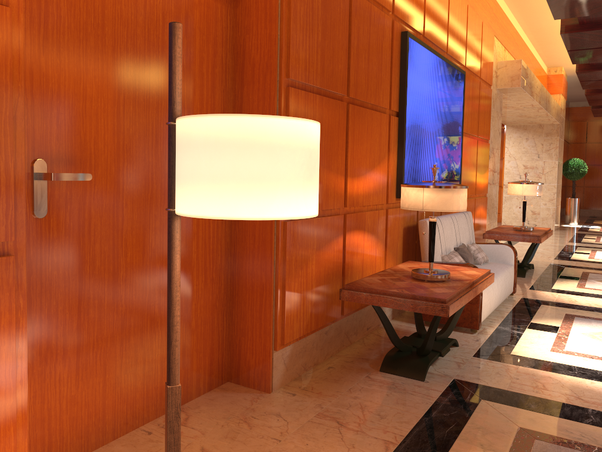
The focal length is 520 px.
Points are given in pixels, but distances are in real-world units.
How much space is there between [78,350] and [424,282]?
2.22m

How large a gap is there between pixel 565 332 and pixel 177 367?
169 inches

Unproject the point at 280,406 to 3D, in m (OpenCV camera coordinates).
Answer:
(-0.12, 1.15, 2.98)

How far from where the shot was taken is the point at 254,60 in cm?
310

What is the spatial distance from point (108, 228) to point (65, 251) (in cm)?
24

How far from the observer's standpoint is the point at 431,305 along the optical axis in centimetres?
311

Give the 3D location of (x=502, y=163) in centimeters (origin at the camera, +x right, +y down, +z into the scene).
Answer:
(547, -112, 1412)

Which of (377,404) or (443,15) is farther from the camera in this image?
(443,15)

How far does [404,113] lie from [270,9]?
1900mm

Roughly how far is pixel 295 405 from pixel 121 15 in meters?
2.27

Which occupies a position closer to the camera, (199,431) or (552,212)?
(199,431)

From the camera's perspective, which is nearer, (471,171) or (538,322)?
(538,322)

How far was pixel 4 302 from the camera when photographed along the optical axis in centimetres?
170

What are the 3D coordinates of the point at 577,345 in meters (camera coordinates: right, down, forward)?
(2.21, 1.13, 4.18)

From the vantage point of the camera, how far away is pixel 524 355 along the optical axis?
12.8ft

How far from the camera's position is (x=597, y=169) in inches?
744

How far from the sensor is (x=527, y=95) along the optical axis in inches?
349

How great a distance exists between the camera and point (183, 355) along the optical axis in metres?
2.95

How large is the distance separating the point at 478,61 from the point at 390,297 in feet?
15.8

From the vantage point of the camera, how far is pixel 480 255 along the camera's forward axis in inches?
218

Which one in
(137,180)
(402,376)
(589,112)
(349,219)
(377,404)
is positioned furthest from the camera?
(589,112)

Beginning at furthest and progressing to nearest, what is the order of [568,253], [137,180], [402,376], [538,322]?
[568,253] → [538,322] → [402,376] → [137,180]

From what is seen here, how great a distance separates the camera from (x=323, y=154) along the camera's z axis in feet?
11.4
